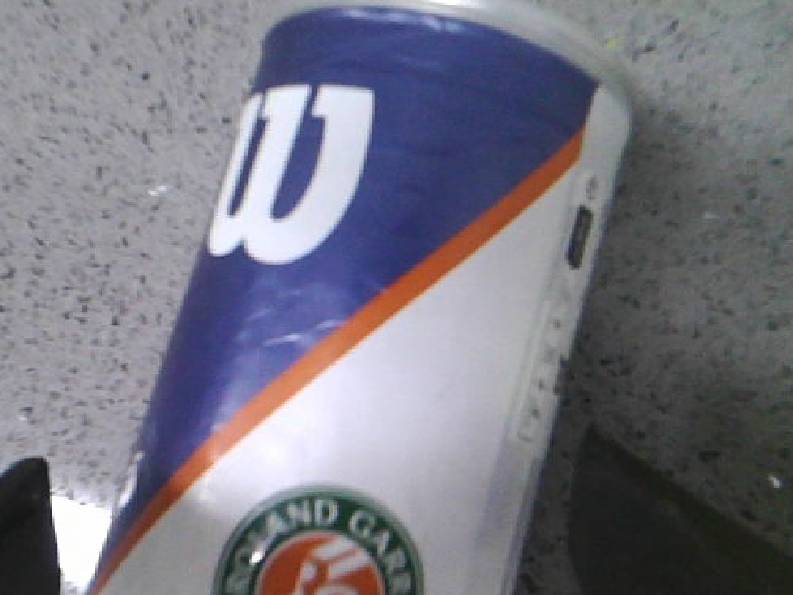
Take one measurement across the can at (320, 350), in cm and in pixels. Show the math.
True span ≈ 6.6 cm
Edge pixels: (180, 315), (554, 410)
Apparent span = √((554 − 180)² + (410 − 315)²) = 386 px
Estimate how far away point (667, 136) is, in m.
0.19
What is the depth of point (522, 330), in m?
0.12
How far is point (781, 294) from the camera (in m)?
0.18
